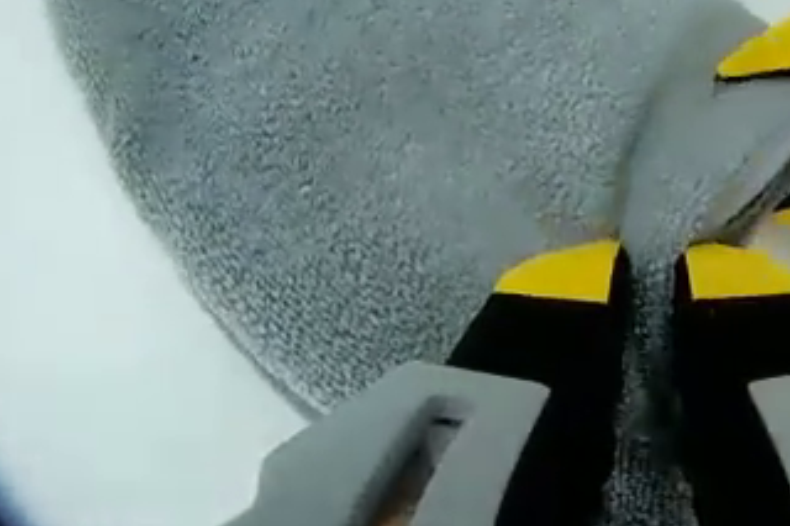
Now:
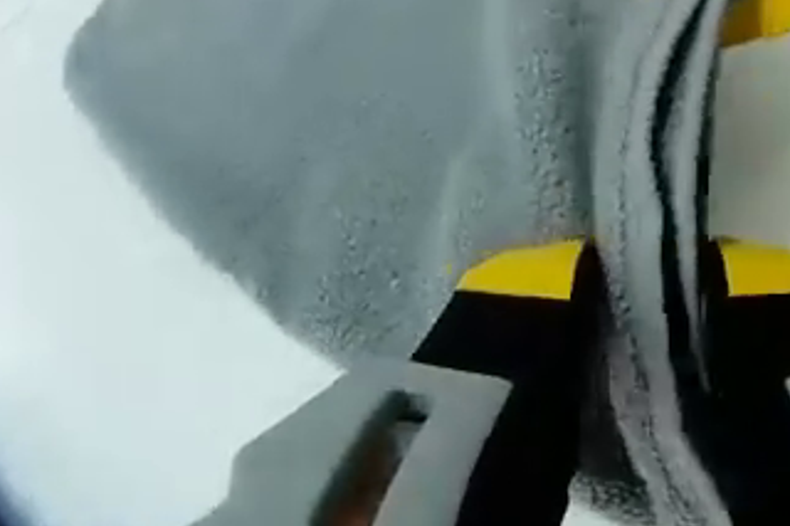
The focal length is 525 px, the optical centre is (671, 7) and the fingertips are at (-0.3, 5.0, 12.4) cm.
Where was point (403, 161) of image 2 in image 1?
[371, 69]
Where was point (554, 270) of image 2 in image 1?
[591, 273]
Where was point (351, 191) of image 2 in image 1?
[293, 70]
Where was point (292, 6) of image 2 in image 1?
out of view
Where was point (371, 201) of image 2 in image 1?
[314, 92]
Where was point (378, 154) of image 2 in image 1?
[344, 47]
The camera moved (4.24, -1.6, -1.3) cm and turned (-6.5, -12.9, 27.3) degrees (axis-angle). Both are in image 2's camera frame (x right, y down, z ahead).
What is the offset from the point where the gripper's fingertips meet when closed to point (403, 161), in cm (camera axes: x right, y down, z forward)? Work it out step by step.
Same point in image 1: (371, 69)
Lens distortion: noticeable, but triangulation still works here
Without the rotation = (371, 69) rotated by (6.5, 12.9, -27.3) degrees = (553, 99)
Disparity in x = 553 - 403 = 150 px
Pixels from centre = 553 - 671 = -118 px
Depth = (focal length × move right - pixels from centre × move ahead) / disparity = (525 × 4.24 - (-118) × (-1.3)) / 150 = (2226 - 153.4) / 150 = 2072.6 / 150 = 13.8 cm
Right of the camera ≈ -8.0 cm
Down from the camera ≈ 4.7 cm
From the fingertips = (right, down, depth) - fingertips = (-8.0, 4.7, 13.8) - (-0.3, 5.0, 12.4) = (-7.7, -0.3, 1.4) cm
If I closed now, would that point be between the fingertips? no
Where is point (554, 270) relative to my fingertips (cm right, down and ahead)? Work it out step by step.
Same point in image 1: (591, 273)
Lens distortion: noticeable, but triangulation still works here
Without the rotation = (591, 273) rotated by (6.5, 12.9, -27.3) degrees = (820, 187)
Disparity in x = 820 - 554 = 266 px
Pixels from centre = 820 - 671 = 149 px
Depth = (focal length × move right - pixels from centre × move ahead) / disparity = (525 × 4.24 - 149 × (-1.3)) / 266 = (2226 - (-193.7)) / 266 = 2419.7 / 266 = 9.1 cm
Right of the camera ≈ -2.3 cm
Down from the camera ≈ 5.1 cm
From the fingertips = (right, down, depth) - fingertips = (-2.3, 5.1, 9.1) - (-0.3, 5.0, 12.4) = (-2.0, 0.1, -3.3) cm
If I closed now, would that point be between the fingertips? maybe
